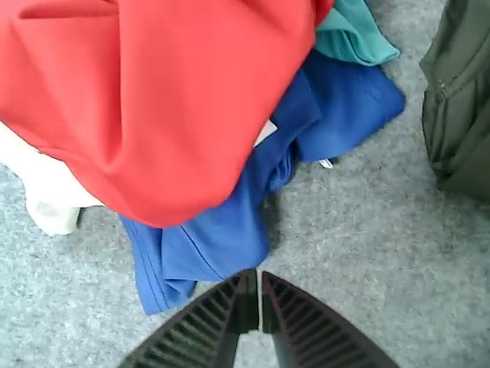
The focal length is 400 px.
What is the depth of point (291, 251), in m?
0.264
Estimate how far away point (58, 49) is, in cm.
15.1
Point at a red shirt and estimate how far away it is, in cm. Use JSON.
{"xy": [150, 97], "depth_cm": 14.7}
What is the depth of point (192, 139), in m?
0.154
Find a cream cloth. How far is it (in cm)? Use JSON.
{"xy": [44, 199], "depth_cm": 27.9}
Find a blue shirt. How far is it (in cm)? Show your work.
Pixel: (264, 167)
Endpoints: (137, 285), (384, 73)
Span in the image = sqrt((384 - 137)^2 + (285 - 73)^2) = 326 px
Physical span: about 21.6 cm
Distance = focal length * physical span / span in the image = 400 * 21.6 / 326 = 26.5 cm
